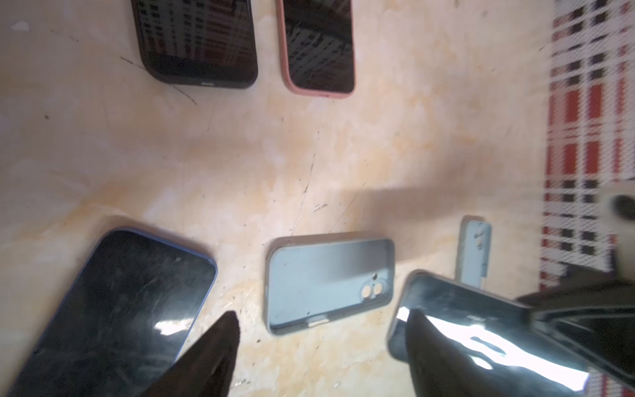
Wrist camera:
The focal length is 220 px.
[INFO] width of the case near (326, 281) in scene (m): 0.08
[INFO] greater camera distance (the case near (326, 281), the phone near (481, 320)): case
